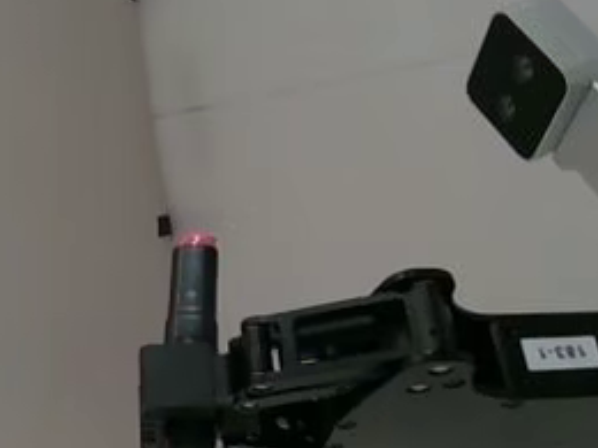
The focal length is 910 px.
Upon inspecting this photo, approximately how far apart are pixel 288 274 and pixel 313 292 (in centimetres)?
2.7

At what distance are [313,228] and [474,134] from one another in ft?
0.500

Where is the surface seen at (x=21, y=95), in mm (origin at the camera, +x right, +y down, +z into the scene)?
(-190, -88, 620)

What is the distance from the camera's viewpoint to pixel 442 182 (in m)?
0.759

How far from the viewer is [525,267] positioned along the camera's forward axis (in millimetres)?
752

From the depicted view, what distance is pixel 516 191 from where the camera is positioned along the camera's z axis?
0.746 meters

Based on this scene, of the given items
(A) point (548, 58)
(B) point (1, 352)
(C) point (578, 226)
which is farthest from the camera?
(C) point (578, 226)

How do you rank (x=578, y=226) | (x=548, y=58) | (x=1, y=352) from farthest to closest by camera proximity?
1. (x=578, y=226)
2. (x=1, y=352)
3. (x=548, y=58)

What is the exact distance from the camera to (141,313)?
76.0 centimetres

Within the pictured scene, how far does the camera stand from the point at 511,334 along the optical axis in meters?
0.255

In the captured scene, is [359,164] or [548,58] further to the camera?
[359,164]

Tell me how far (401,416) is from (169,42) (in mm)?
606

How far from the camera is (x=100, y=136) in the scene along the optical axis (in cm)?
72.3

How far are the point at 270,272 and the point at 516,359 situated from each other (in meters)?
0.561

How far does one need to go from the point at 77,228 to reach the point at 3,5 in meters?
0.165

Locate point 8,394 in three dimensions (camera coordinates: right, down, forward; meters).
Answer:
(-0.189, 0.110, 0.568)

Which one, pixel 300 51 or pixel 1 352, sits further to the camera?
pixel 300 51

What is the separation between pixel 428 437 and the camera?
0.260 m

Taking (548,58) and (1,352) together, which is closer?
(548,58)

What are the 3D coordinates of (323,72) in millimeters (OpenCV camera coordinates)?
(18, -122, 769)

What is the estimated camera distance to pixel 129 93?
78.0 cm

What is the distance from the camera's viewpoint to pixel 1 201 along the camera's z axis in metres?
0.583

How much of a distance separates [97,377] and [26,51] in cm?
24.5
